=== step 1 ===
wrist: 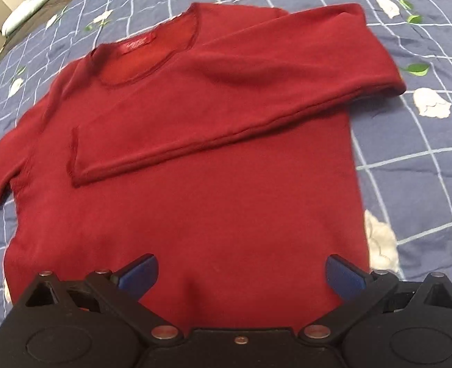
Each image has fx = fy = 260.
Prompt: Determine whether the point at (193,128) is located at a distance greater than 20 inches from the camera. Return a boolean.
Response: false

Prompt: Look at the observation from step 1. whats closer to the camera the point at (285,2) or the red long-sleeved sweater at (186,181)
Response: the red long-sleeved sweater at (186,181)

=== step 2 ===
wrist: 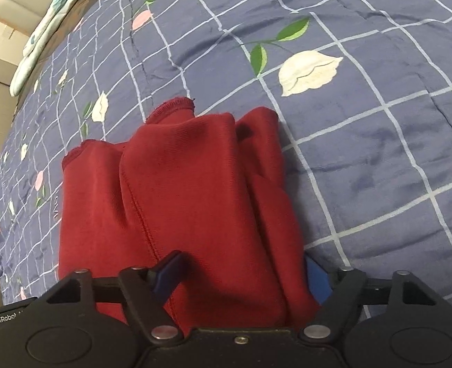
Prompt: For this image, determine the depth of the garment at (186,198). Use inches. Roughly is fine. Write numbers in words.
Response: six inches

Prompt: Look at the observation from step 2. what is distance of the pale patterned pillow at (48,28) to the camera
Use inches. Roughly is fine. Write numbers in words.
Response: thirty-two inches

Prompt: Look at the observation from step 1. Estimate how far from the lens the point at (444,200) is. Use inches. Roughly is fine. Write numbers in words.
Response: six inches

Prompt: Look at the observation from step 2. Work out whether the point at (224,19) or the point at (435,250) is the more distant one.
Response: the point at (224,19)

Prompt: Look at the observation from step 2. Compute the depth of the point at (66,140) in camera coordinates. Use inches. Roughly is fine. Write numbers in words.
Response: fifteen inches

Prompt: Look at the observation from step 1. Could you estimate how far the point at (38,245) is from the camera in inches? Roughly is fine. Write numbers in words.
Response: nine inches

